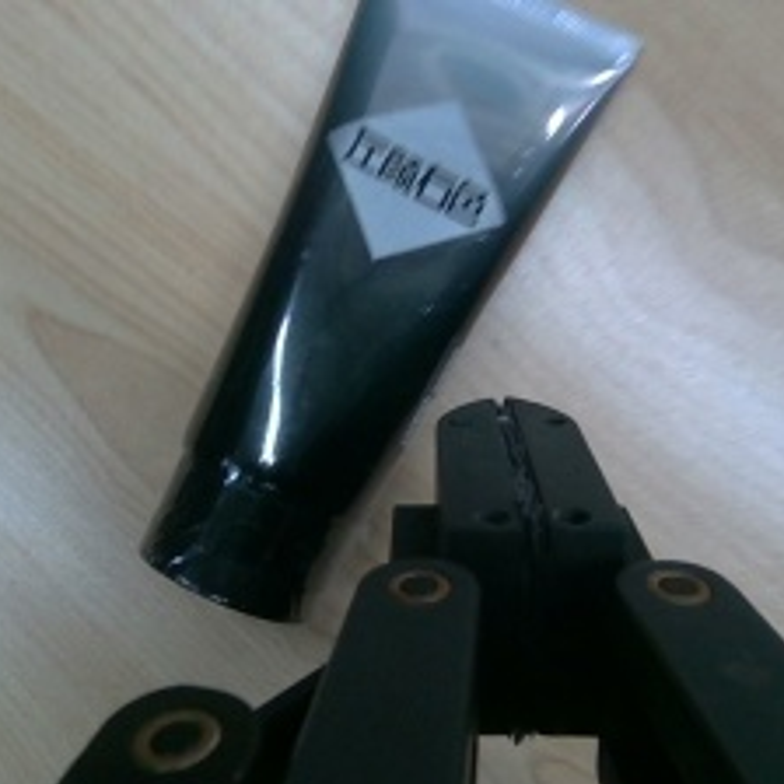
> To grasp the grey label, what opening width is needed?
28 millimetres wide.
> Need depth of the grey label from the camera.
It's roughly 153 millimetres from the lens.
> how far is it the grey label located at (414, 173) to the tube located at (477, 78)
Somewhere around 27 millimetres.
